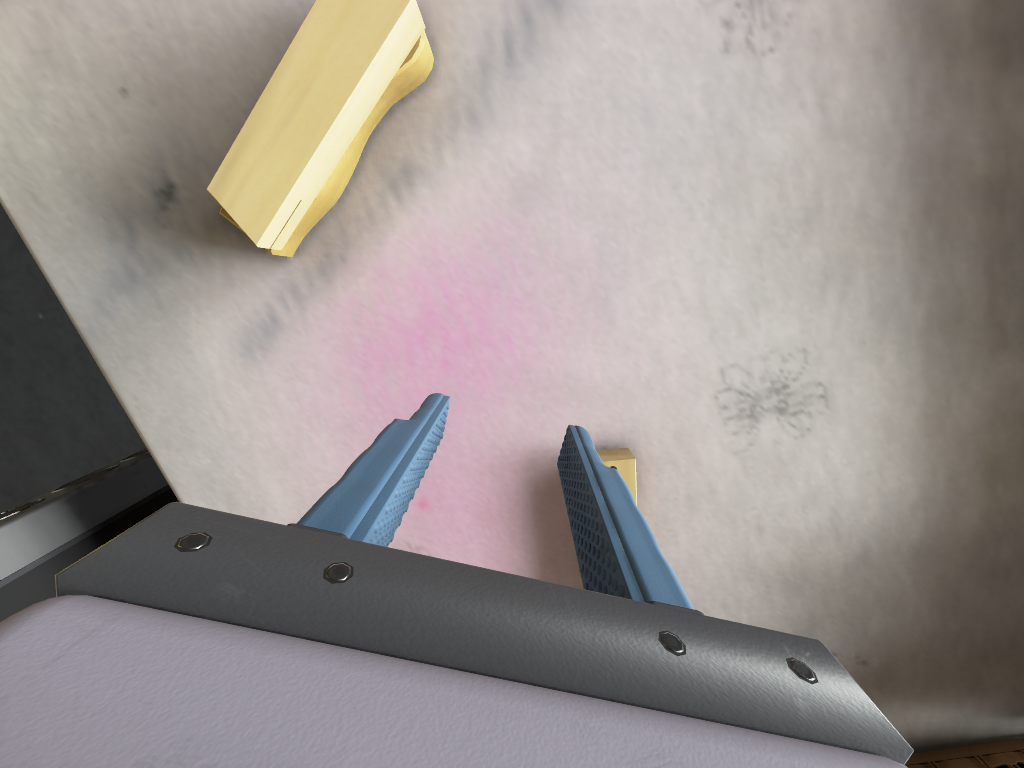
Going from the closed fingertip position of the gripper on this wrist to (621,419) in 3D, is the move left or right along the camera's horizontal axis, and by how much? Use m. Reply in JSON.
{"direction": "right", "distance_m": 0.087}

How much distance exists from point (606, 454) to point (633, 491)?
0.106 feet

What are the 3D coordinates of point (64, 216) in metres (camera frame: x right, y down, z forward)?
(-0.302, -0.113, 0.261)

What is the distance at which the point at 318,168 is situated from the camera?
8.51 inches

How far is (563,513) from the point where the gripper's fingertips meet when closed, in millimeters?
140

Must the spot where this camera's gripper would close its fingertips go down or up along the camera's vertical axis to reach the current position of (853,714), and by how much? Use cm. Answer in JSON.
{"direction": "down", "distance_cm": 2.8}

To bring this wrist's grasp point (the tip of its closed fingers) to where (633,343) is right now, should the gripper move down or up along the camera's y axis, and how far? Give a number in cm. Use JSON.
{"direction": "up", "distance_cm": 5.4}

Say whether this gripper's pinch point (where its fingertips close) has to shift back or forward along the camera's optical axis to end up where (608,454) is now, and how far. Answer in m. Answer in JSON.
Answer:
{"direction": "forward", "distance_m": 0.082}

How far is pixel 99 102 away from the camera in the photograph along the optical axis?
24.4 cm

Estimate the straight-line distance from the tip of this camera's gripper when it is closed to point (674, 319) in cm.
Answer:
15.3

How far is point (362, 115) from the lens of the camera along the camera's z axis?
21.7 cm

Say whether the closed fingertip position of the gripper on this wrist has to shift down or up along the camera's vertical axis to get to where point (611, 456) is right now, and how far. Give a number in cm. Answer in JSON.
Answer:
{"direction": "down", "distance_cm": 2.9}

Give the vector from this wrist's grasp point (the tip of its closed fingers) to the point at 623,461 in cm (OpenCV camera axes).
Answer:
(8.4, 3.1, 7.1)

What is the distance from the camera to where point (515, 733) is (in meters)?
0.05

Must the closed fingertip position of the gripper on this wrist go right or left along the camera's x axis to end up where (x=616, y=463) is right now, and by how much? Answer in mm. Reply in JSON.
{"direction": "right", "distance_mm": 79}

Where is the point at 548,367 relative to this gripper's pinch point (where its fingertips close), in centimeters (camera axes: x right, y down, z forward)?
(3.1, -3.7, 7.6)

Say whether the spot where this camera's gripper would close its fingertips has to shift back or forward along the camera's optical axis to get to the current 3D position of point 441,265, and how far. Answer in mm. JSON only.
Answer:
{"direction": "forward", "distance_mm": 59}

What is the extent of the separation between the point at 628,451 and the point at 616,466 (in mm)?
19

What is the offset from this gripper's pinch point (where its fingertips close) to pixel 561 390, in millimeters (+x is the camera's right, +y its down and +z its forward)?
(41, -20, 81)

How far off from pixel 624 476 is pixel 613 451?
21 millimetres
